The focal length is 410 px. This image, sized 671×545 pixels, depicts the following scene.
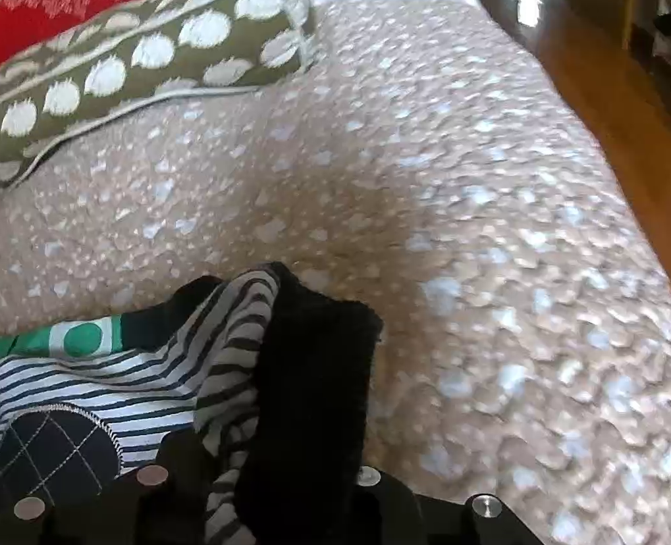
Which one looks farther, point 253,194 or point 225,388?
point 253,194

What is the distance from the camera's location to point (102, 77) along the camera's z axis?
0.283 m

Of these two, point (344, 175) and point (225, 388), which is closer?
point (225, 388)

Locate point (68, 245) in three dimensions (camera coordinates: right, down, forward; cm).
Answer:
(-19.2, -2.2, 24.8)

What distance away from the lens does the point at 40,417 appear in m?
0.152

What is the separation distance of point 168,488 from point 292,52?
0.342m

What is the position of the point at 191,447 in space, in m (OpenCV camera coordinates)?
(-0.035, 0.044, 0.090)

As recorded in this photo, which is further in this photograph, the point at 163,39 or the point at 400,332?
the point at 163,39

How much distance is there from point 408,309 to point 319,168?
0.116m

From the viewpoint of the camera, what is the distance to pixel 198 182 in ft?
0.866

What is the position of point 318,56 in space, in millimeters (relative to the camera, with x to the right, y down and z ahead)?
(-8, -209, 355)

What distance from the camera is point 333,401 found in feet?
0.330

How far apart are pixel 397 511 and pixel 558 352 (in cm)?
12.1

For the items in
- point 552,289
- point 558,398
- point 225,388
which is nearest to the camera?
point 225,388

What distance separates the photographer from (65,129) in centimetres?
31.2

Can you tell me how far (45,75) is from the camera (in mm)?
277

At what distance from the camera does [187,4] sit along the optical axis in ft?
0.898

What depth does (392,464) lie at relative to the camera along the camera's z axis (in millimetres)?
143

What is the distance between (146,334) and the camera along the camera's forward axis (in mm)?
166

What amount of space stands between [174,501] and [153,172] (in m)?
0.268

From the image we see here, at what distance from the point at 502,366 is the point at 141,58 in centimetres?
34.3

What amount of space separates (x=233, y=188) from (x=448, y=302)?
15.7cm

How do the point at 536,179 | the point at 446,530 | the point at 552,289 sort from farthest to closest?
the point at 536,179 > the point at 552,289 > the point at 446,530
